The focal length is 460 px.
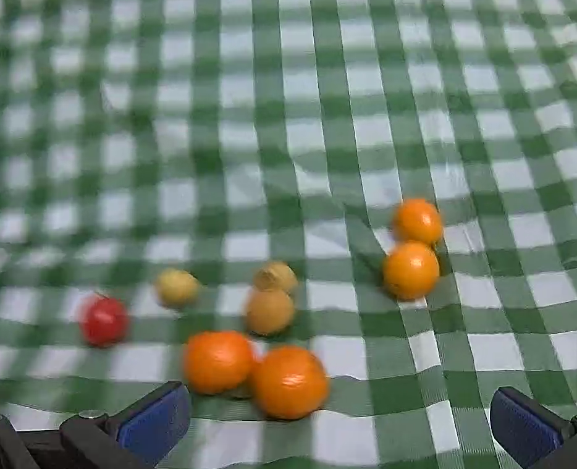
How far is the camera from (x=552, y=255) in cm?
31.6

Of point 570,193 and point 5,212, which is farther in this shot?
point 5,212

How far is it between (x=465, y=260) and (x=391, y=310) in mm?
78

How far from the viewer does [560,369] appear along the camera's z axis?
238 millimetres

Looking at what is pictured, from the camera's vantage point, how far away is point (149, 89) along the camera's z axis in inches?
17.12

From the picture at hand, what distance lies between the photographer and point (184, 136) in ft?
1.346

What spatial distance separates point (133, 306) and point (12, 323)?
0.104 m

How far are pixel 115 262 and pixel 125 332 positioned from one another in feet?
0.259

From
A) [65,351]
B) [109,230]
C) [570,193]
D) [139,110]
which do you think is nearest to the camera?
[65,351]

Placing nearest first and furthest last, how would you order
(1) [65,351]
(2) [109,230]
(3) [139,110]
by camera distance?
(1) [65,351] → (2) [109,230] → (3) [139,110]

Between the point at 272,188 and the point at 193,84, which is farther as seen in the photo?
the point at 193,84

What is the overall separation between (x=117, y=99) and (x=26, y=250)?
0.170m

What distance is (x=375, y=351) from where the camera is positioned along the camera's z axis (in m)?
0.267

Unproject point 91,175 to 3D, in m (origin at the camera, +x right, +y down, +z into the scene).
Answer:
(-0.192, -0.060, 0.419)

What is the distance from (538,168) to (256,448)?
328mm

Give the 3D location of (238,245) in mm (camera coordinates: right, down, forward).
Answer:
(-39, 8, 362)

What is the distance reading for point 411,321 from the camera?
28.8cm

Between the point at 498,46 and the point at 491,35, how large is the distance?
1.5 cm

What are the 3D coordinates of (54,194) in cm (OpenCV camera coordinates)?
(-23.5, -4.4, 41.9)

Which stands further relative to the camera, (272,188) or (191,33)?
(191,33)

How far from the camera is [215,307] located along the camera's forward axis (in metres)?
0.311

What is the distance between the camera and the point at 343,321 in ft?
0.960

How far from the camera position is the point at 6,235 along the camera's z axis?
0.403 m
